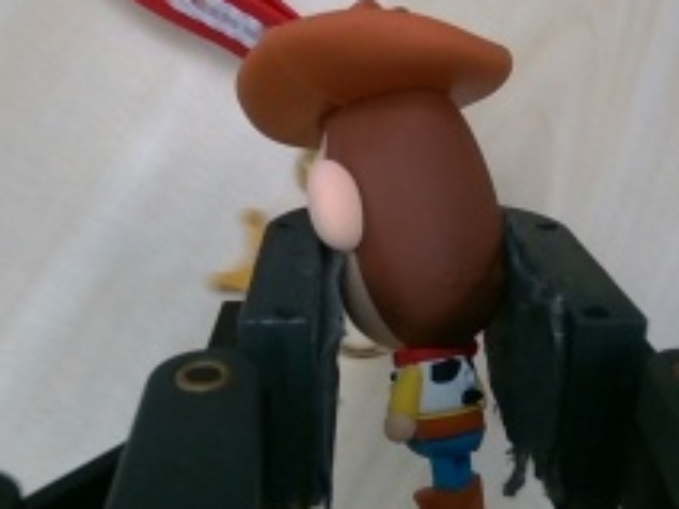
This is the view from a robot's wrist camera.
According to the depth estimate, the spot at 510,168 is 167 mm from the camera.
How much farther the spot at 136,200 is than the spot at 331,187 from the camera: 70 mm.
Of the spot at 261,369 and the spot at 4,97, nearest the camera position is the spot at 261,369.
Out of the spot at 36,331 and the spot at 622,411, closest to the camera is the spot at 622,411.
